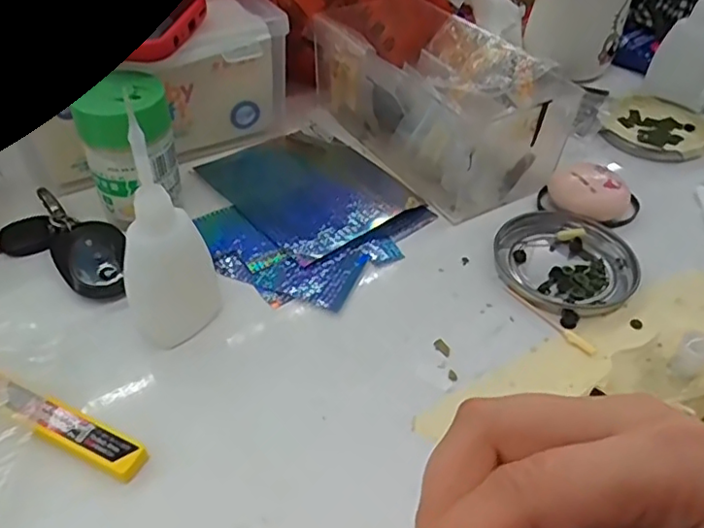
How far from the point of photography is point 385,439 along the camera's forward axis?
269 mm

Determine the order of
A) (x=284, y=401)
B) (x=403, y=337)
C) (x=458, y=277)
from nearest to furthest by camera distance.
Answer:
(x=284, y=401), (x=403, y=337), (x=458, y=277)

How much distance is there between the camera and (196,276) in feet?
0.95

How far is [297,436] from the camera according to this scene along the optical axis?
267mm

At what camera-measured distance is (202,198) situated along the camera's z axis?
0.38 metres

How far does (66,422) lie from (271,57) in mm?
256

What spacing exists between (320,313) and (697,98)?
40.0 centimetres

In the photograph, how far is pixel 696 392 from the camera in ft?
0.84

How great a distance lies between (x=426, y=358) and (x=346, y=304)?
53 millimetres

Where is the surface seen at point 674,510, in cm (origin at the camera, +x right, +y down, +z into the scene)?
(7.2, 5.5, 13.6)

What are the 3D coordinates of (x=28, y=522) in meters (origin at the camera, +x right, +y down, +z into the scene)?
(-0.124, 0.099, 0.234)

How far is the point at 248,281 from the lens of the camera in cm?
33.6

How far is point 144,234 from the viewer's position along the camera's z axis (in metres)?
0.27

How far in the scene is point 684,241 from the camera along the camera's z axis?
0.38m

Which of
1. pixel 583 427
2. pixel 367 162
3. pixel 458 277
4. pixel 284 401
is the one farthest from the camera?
pixel 367 162

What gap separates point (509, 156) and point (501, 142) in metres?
0.02

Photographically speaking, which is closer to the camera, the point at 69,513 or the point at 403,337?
the point at 69,513

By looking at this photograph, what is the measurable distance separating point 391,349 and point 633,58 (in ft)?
1.30

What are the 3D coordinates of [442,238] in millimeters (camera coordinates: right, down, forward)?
(55, -16, 371)

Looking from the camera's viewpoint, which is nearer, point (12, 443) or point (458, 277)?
point (12, 443)

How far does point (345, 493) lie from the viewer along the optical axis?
252mm

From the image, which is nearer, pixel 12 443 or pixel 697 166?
pixel 12 443

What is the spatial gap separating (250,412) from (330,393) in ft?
0.12
